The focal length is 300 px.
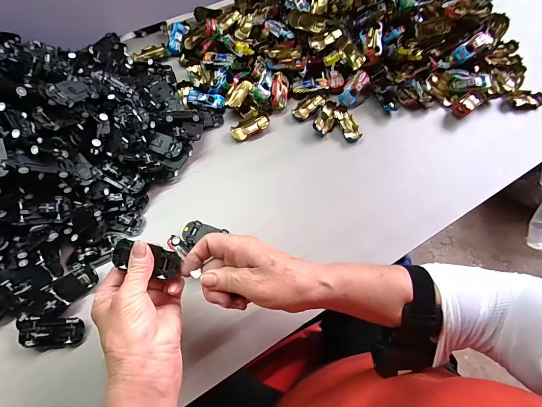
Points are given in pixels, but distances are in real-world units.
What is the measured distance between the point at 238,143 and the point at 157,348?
1.038 ft

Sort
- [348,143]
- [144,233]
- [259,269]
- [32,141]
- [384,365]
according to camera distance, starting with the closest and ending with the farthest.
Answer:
[259,269] < [384,365] < [32,141] < [144,233] < [348,143]

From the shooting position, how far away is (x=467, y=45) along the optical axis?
0.512 metres

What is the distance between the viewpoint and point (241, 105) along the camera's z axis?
504 mm

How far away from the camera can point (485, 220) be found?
1161mm

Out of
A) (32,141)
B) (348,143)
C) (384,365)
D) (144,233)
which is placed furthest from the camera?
(348,143)

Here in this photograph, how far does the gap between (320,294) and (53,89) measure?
396 millimetres

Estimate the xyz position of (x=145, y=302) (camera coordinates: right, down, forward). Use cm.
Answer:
(-10.9, 8.7, 26.5)

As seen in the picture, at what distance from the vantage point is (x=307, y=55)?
523 mm

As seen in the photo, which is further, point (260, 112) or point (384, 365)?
point (260, 112)

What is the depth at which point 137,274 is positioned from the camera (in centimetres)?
27.4

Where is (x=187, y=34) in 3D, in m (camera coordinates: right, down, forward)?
(-0.154, -0.309, 0.556)

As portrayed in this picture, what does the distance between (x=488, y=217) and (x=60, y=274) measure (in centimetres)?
135.1

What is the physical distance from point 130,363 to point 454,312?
0.284 m

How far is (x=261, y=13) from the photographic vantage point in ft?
1.852

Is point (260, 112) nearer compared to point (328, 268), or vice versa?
point (328, 268)

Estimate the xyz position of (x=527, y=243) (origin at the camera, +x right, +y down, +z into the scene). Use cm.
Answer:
(97.0, 15.1, 114.5)

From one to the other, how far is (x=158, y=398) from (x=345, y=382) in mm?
207

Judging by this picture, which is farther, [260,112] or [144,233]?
[260,112]

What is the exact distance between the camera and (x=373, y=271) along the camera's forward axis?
291 millimetres

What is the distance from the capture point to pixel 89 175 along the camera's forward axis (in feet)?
1.311

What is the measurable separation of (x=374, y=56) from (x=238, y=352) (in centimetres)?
47.5

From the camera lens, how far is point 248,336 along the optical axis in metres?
0.368
